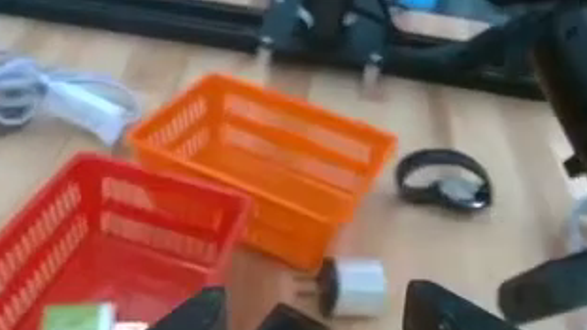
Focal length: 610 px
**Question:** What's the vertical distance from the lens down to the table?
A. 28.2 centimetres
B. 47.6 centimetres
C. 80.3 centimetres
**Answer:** A

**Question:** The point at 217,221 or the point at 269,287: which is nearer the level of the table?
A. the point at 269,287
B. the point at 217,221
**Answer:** A

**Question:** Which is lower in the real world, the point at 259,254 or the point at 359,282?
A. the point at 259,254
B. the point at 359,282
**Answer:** A

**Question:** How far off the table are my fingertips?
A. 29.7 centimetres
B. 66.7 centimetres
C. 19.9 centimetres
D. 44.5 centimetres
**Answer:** C

